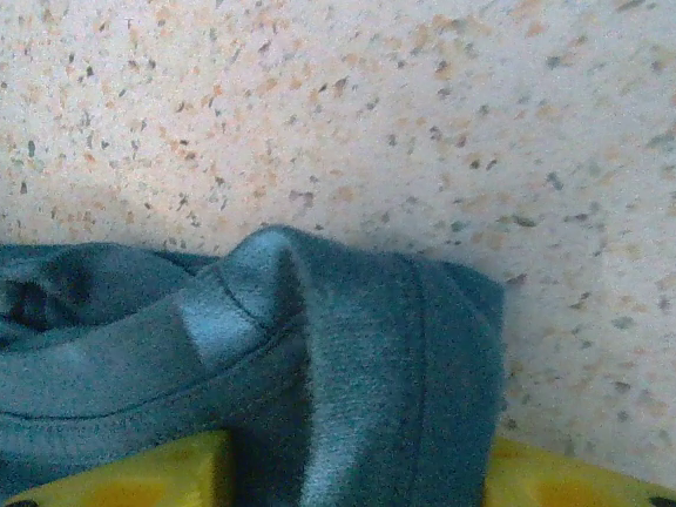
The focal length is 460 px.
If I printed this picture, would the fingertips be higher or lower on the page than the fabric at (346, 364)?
Lower.
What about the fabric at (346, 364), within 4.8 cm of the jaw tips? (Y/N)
Y.
